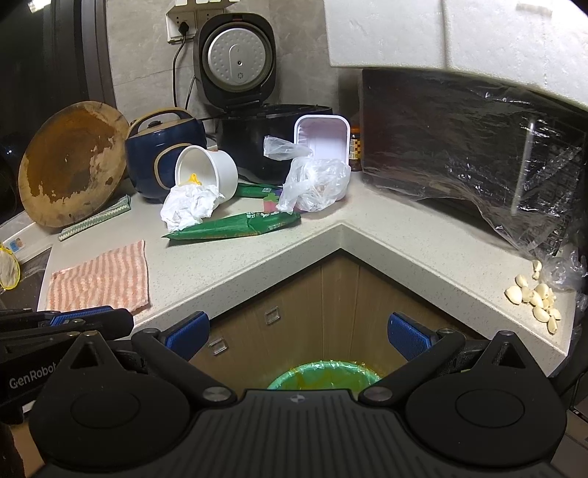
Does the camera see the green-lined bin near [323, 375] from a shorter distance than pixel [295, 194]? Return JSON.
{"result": false}
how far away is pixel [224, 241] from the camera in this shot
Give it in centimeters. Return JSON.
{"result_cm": 47}
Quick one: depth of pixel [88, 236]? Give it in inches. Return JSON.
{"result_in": 21}
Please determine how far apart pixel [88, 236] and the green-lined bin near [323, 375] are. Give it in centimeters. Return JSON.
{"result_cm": 69}
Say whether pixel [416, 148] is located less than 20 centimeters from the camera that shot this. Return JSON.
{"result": false}
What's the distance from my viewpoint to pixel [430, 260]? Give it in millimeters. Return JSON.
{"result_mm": 378}
